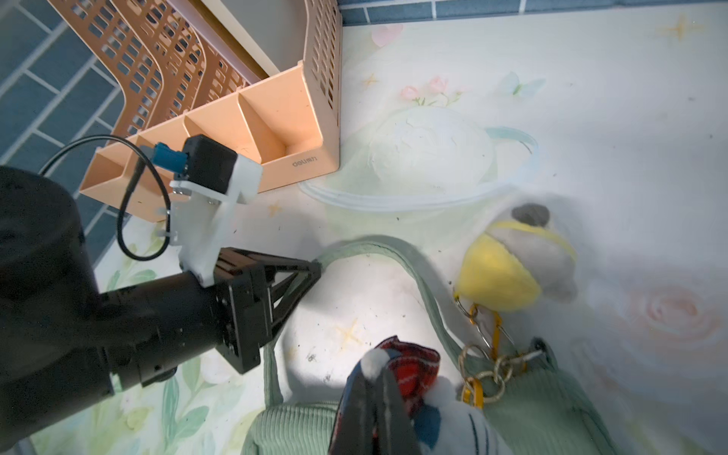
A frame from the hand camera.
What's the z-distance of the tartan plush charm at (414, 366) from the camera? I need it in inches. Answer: Approximately 3.6 in.
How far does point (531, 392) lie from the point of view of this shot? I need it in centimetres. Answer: Around 16.4 cm.
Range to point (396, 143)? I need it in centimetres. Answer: The camera is 31.3 cm from point (396, 143).
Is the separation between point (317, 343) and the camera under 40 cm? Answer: yep
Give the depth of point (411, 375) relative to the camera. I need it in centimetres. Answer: It's roughly 9.0 cm from the lens.
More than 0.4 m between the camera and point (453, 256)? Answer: nope
